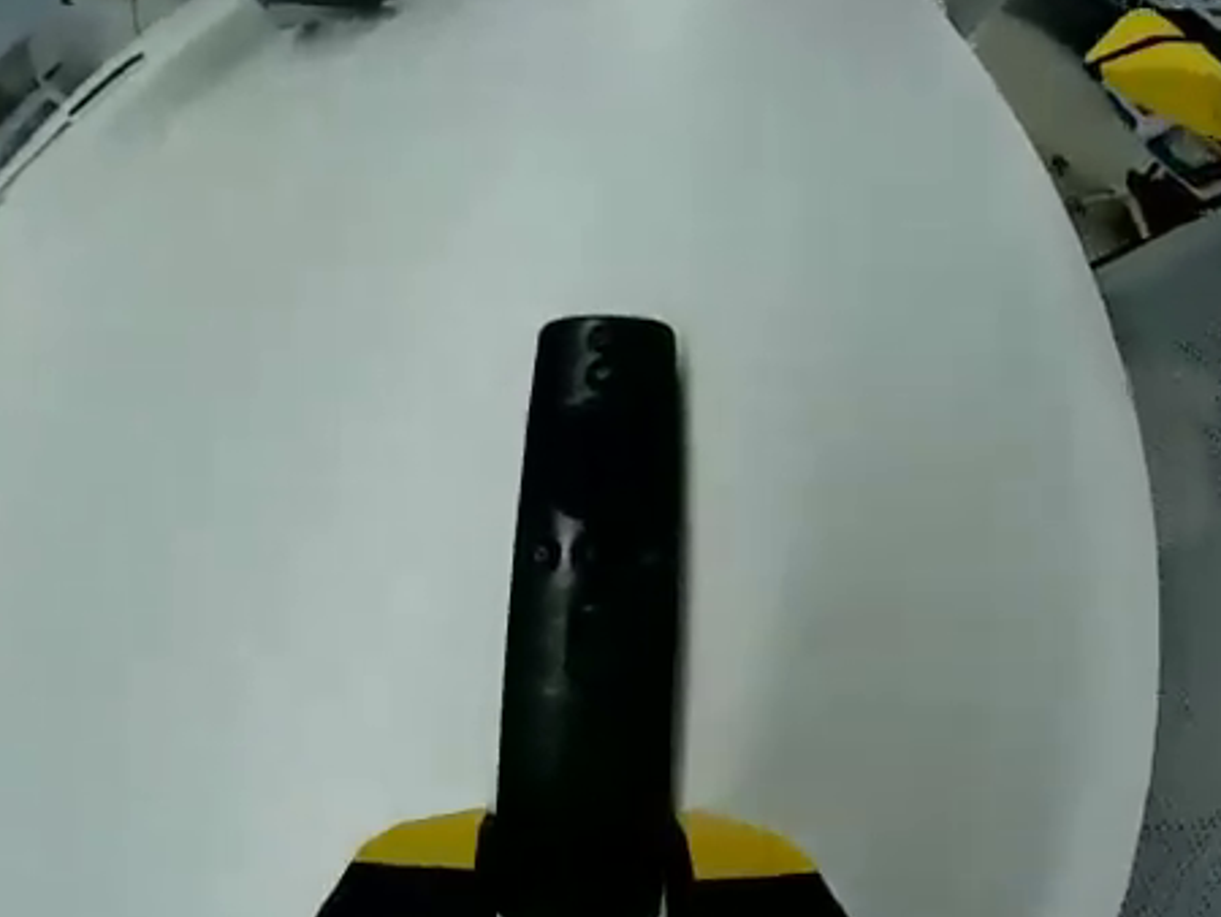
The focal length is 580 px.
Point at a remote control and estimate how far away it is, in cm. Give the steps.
Location: (584, 617)
Endpoints: (508, 614), (683, 634)
Size in pixels = √((683 - 508)² + (634 - 614)²) = 176 px
Actual size ≈ 3.7 cm
Distance = focal length × actual size / size in pixels = 580 × 3.7 / 176 = 12.2 cm
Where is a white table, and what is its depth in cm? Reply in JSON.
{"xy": [237, 514], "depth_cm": 15.4}
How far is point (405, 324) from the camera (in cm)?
17.1
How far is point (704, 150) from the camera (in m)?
0.193
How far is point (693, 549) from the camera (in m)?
0.145
